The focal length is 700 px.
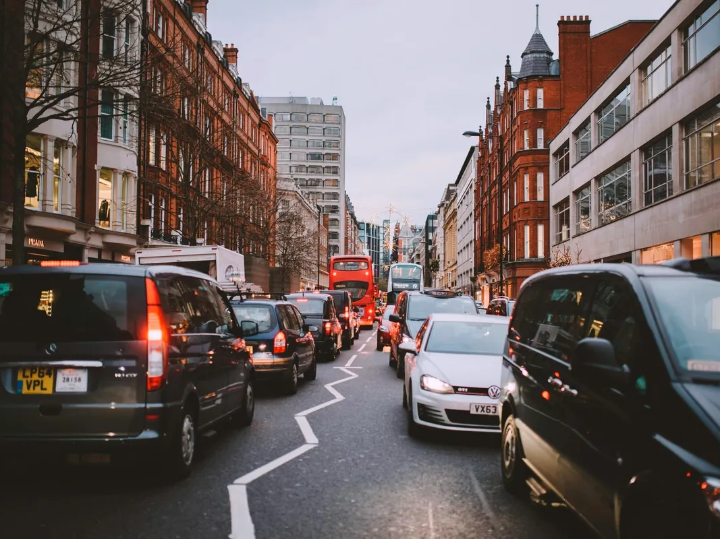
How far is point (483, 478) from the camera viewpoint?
627 cm

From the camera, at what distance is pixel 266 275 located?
108 feet

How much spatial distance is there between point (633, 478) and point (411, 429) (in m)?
5.27

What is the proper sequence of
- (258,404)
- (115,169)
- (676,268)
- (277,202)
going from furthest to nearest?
(277,202)
(115,169)
(258,404)
(676,268)

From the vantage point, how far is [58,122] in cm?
2451

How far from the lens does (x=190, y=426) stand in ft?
20.8

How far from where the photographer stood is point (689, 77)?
73.9ft

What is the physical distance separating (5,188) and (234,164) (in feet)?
70.7

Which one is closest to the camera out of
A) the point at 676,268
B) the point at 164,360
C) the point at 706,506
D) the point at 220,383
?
the point at 706,506

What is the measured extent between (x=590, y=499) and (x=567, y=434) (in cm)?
51

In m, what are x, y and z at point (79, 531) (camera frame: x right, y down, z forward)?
(-1.85, 1.73, 4.65)

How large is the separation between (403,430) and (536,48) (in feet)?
156

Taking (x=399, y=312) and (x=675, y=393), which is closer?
(x=675, y=393)

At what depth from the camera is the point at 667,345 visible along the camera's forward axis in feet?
10.6

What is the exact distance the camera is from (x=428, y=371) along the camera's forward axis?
802 centimetres

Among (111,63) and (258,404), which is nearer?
(258,404)

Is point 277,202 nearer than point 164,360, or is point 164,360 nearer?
point 164,360

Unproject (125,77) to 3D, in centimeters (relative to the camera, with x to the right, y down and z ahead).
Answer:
(-454, -374, 1365)

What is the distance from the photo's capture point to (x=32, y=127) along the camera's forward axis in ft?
42.4

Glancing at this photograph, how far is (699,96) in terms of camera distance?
2177cm

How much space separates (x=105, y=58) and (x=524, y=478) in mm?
11821

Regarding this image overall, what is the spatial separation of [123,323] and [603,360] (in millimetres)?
3843

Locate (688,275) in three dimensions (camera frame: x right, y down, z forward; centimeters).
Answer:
(178, 3, 372)
